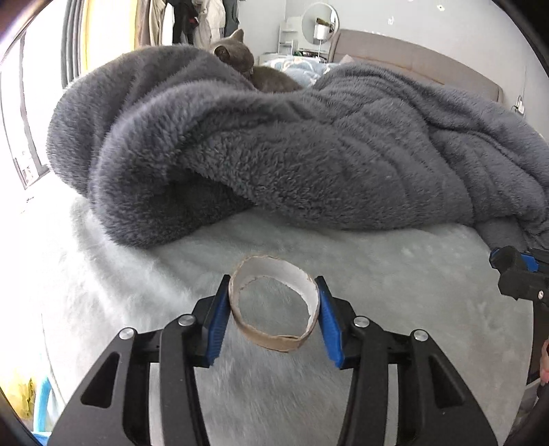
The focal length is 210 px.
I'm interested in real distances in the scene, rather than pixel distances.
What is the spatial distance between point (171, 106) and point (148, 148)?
0.027 meters

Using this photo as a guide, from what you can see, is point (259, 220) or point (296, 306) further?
point (259, 220)

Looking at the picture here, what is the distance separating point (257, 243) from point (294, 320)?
0.250 ft

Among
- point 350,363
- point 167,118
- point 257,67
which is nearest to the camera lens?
point 350,363

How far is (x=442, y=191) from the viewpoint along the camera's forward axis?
0.181 meters

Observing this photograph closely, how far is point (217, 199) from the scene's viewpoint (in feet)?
0.558

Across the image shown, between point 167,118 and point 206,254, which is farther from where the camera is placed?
point 206,254

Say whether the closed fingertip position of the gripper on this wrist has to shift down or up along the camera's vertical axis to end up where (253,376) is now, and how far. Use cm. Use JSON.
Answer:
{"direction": "down", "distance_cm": 4.8}

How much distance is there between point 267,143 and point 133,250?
13.7cm

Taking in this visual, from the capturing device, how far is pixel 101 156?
0.330ft

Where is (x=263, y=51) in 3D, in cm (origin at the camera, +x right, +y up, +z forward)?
(-10.0, 190.3, 169.8)

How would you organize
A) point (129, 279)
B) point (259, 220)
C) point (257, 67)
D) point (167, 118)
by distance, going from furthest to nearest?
1. point (257, 67)
2. point (259, 220)
3. point (129, 279)
4. point (167, 118)

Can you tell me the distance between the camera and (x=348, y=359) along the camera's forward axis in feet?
0.203

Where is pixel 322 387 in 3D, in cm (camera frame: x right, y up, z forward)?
(2.8, -9.1, 9.2)

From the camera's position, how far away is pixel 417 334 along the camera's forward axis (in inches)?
2.44

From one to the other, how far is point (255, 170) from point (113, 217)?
0.104m

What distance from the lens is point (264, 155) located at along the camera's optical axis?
4.81 inches

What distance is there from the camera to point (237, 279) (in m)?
0.114

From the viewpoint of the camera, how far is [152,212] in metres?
0.130

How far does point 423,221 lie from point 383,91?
0.681ft

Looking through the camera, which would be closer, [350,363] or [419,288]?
[350,363]

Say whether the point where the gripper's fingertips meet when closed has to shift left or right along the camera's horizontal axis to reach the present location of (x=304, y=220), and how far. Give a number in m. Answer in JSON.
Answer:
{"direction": "right", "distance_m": 0.026}

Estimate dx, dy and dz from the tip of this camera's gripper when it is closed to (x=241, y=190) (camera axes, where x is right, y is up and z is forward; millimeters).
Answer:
(-20, 59, 6)

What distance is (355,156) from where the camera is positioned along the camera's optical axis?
16.5 centimetres

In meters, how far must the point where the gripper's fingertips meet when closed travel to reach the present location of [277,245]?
0.053

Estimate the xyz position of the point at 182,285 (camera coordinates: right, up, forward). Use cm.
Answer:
(-6.3, -4.0, 13.3)

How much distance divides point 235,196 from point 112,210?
0.105 meters
